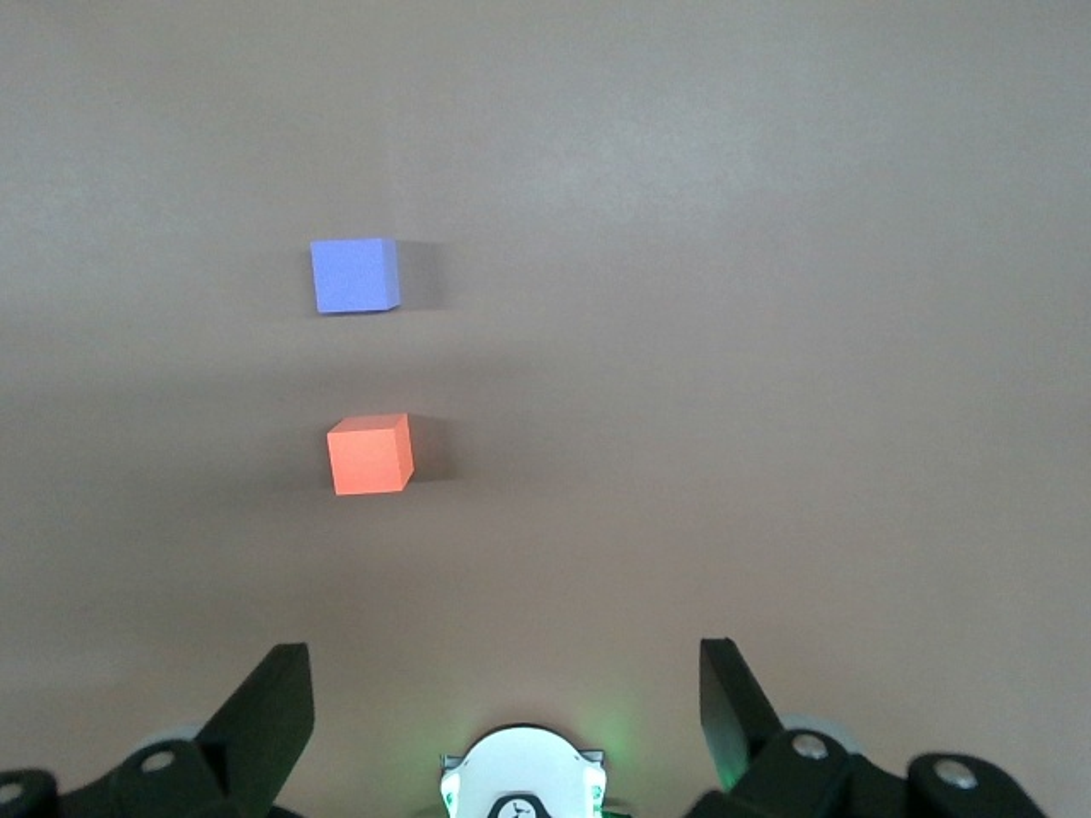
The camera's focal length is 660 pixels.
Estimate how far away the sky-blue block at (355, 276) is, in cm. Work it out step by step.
True size: about 5.9 cm
Edge pixels: (354, 238), (357, 310)
Apparent size = sqrt((357 - 354)^2 + (310 - 238)^2) = 72 px
Depth = focal length * true size / apparent size = 660 * 5.9 / 72 = 54.1 cm
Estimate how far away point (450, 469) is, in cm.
66.5
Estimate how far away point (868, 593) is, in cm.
70.2
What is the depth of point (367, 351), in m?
0.633
